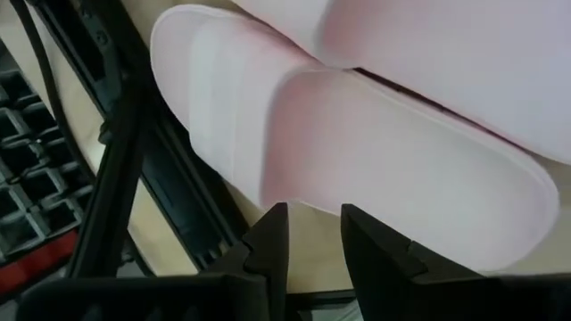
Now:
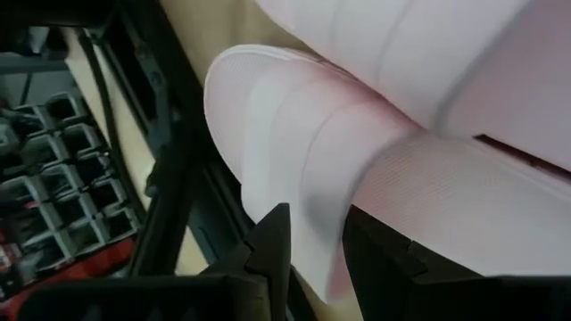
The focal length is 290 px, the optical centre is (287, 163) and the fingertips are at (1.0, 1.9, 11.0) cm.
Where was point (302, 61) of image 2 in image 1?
[232, 17]
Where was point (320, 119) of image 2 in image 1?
[246, 61]
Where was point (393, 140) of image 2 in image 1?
[294, 68]
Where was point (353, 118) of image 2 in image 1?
[268, 57]
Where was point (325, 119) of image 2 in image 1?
[249, 60]
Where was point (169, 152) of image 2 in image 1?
[119, 104]
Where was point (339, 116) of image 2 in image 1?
[258, 56]
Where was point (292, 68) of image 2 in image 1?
[224, 23]
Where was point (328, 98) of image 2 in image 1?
[252, 45]
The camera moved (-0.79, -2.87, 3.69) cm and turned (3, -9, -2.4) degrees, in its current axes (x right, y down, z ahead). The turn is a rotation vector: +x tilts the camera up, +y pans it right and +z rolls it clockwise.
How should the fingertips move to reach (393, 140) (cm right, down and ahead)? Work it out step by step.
Same point in image 1: (294, 68)
Lens distortion: small
Without the rotation = (294, 68) rotated by (-3, 9, 2.4) degrees = (343, 84)
Parallax in y = 84 - 140 = -56 px
Pixels from centre = 84 - 163 = -79 px
Depth = (focal length * move down - pixels from centre * move ahead) / parallax = (290 * (-2.87) - (-79) * 3.69) / (-56) = (-832.3 - (-291.51)) / (-56) = -540.79 / (-56) = 9.7 cm
Right of the camera = (x - centre x) * depth / focal length = (393 - 287) * 9.7 / 290 = 3.5 cm
Down from the camera = (y - centre y) * depth / focal length = (140 - 163) * 9.7 / 290 = -0.8 cm
Offset = (right, down, depth) - fingertips = (3.5, -0.8, 9.7) - (1.0, 1.9, 11.0) = (2.5, -2.7, -1.3) cm
Would closing now pinch that exact spot? no
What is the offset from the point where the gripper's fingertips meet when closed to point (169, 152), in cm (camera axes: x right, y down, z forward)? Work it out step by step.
Same point in image 1: (119, 104)
Lens distortion: small
Without the rotation = (119, 104) rotated by (-3, 9, 2.4) degrees = (178, 118)
Parallax in y = 118 - 152 = -34 px
Pixels from centre = 118 - 163 = -45 px
Depth = (focal length * move down - pixels from centre * move ahead) / parallax = (290 * (-2.87) - (-45) * 3.69) / (-34) = (-832.3 - (-166.05)) / (-34) = -666.25 / (-34) = 19.6 cm
Right of the camera = (x - centre x) * depth / focal length = (169 - 287) * 19.6 / 290 = -8.0 cm
Down from the camera = (y - centre y) * depth / focal length = (152 - 163) * 19.6 / 290 = -0.7 cm
Offset = (right, down, depth) - fingertips = (-8.0, -0.7, 19.6) - (1.0, 1.9, 11.0) = (-9.0, -2.6, 8.6) cm
Would closing now pinch that exact spot? no
